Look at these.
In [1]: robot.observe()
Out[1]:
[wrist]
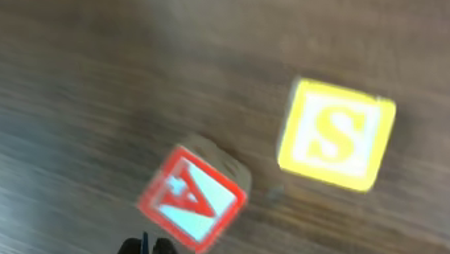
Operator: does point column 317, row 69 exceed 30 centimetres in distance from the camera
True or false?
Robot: False
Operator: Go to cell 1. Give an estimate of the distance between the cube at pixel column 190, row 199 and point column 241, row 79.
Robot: 5.2 centimetres
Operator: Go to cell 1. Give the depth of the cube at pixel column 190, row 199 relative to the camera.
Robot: 15.4 centimetres
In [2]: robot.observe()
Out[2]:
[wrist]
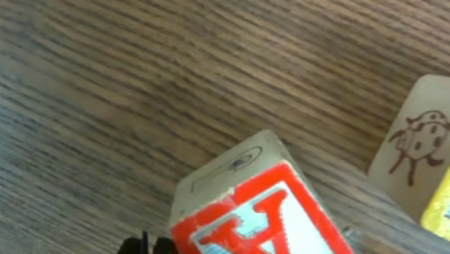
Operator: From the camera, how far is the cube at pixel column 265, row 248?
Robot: 9.2 centimetres
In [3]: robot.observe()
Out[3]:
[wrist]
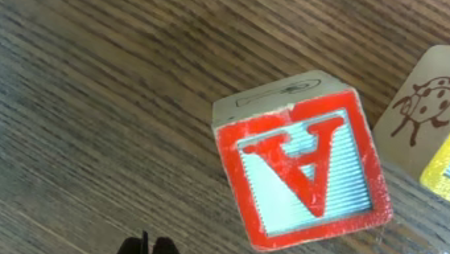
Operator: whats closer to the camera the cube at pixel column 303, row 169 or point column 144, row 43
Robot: The cube at pixel column 303, row 169
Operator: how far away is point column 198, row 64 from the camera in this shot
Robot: 11.6 centimetres
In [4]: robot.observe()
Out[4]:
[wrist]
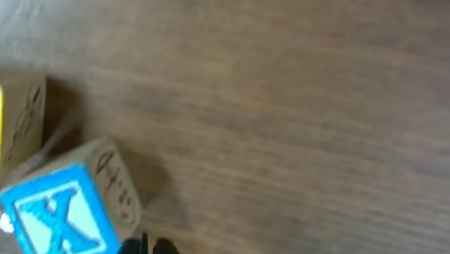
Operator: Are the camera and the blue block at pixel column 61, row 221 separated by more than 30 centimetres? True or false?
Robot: False
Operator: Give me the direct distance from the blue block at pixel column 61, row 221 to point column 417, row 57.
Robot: 11.4 centimetres
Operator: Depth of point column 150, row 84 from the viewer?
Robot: 13.8 centimetres
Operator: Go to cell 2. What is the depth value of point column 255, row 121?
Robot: 11.6 centimetres
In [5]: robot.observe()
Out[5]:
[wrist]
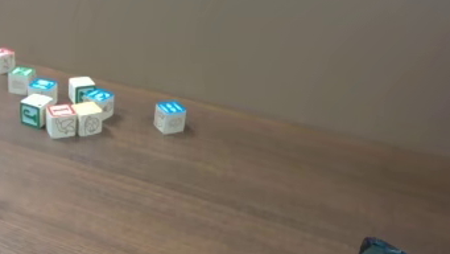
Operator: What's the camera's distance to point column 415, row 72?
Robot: 59.1 centimetres
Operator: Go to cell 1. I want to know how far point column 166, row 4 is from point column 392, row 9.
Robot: 8.3 centimetres
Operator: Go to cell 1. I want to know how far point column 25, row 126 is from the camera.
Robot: 18.6 centimetres
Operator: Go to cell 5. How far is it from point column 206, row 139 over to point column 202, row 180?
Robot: 8.9 centimetres
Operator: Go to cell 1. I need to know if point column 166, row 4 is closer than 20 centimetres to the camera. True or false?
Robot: True
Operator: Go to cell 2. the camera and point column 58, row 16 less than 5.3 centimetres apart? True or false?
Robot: False
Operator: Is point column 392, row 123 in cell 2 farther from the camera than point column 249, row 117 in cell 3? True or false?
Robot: True
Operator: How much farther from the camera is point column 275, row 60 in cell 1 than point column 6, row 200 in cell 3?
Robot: 4.5 centimetres
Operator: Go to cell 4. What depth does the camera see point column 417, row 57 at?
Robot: 13.6 centimetres
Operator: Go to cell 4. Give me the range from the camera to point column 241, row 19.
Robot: 13.3 centimetres
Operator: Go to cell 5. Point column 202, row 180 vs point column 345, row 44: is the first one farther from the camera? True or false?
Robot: False
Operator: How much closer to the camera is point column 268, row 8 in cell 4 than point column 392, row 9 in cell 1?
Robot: 3.0 centimetres
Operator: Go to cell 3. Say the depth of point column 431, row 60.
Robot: 11.1 centimetres
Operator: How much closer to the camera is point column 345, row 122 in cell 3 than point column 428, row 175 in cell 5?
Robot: 46.9 centimetres
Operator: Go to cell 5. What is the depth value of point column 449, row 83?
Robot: 59.0 centimetres
